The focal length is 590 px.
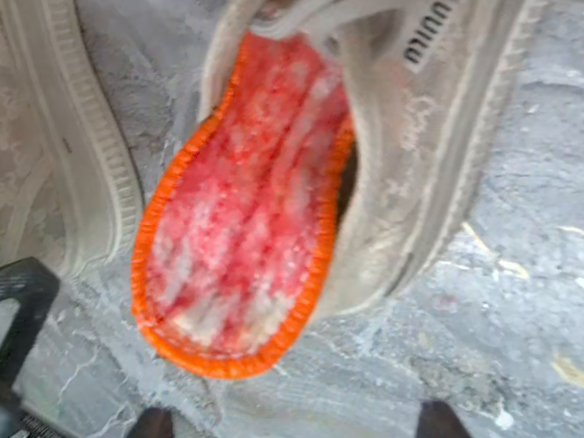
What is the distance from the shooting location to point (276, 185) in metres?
0.16

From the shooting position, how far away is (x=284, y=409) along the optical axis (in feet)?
1.07

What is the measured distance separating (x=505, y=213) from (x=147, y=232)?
0.412 ft

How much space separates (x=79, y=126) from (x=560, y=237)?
0.23m

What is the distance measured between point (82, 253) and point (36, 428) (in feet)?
0.82

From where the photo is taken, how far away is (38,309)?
0.676 feet

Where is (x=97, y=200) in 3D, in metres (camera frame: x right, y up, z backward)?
(-0.101, 0.012, -0.310)

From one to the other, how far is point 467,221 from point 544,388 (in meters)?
0.07

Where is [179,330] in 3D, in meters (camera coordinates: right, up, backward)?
(-0.031, -0.027, -0.171)

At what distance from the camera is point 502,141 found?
0.20m

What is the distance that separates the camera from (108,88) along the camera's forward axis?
31.9cm

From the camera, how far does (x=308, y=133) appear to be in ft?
0.53

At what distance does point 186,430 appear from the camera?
15.16 inches

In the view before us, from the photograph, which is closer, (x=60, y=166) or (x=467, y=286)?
(x=467, y=286)

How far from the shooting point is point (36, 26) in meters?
0.29

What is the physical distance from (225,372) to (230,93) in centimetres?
7.2

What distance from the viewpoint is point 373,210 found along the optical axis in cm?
16.7

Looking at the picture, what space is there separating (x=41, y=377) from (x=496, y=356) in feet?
1.21

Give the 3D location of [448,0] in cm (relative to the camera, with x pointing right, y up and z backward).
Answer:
(4.2, 5.5, -14.8)
